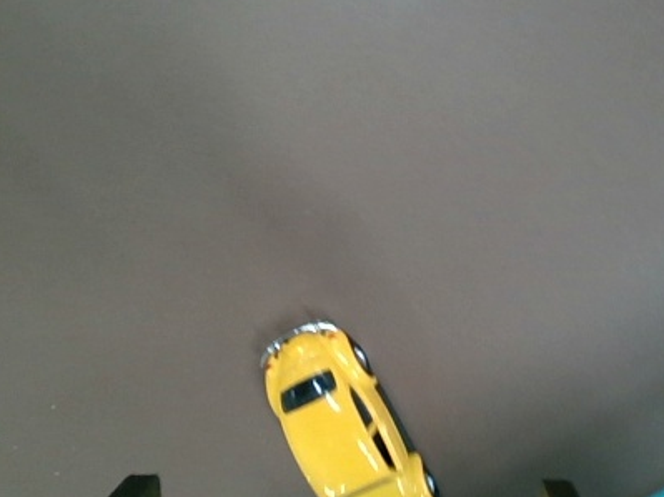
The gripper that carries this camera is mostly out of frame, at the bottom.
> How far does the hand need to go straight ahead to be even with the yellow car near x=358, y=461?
10.9 cm
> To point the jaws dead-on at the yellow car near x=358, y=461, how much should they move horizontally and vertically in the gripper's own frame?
0.5 cm to the left; 4.0 cm down
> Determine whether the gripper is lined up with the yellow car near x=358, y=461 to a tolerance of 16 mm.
no
